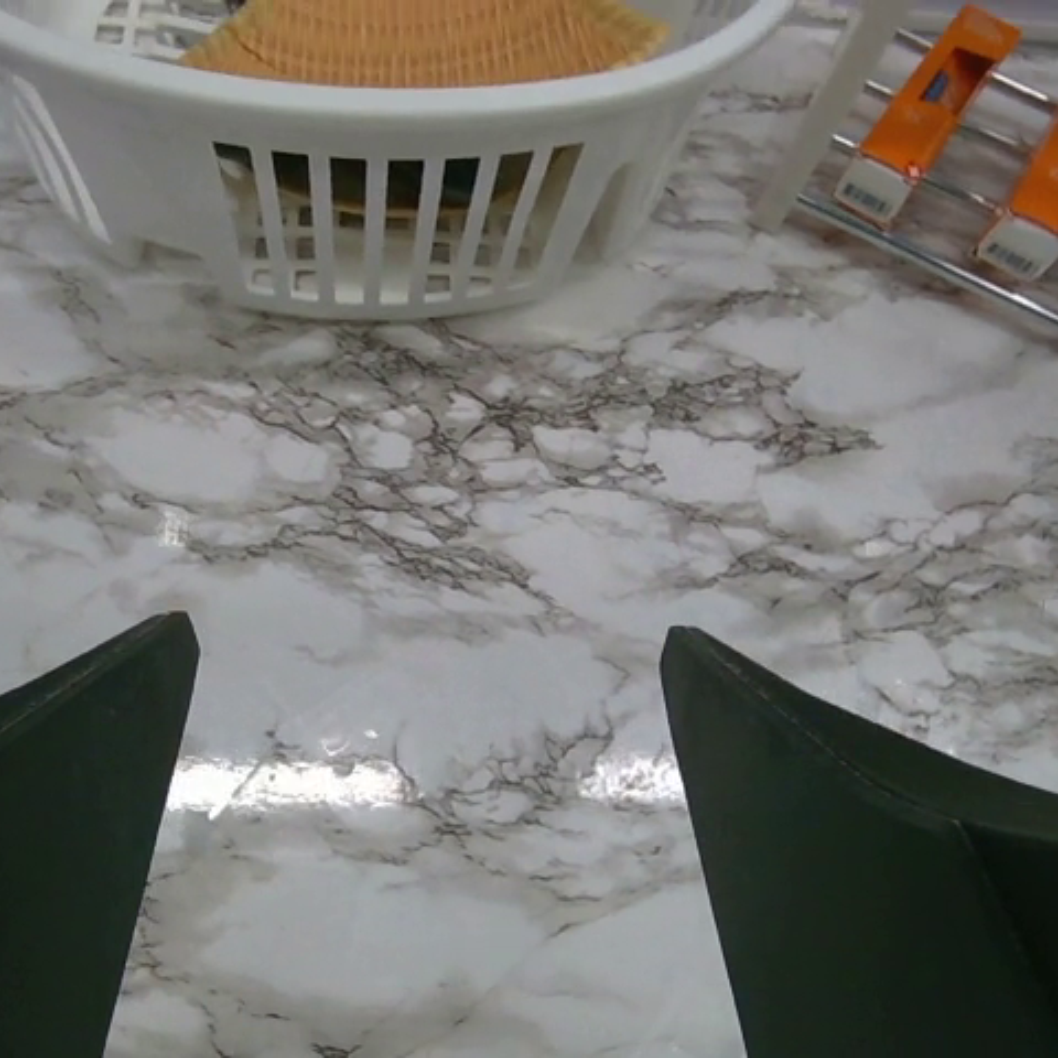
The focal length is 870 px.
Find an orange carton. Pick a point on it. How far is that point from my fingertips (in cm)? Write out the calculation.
Where the fingertips would meet: at (418, 648), depth ≈ 14.9 cm
Orange carton: at (907, 142), depth ≈ 45.1 cm
Ahead = object depth - fingertip depth = 45.1 - 14.9 = 30.2 cm
Right of the fingertips ≈ 24.5 cm
Down from the fingertips ≈ -22.9 cm
Total distance = sqrt(ahead^2 + right^2 + down^2) = sqrt(30.2^2 + 24.5^2 + (-22.9)^2) = 45.1 cm
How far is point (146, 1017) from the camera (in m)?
0.320
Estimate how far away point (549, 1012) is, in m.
0.333
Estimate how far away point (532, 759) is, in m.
0.370
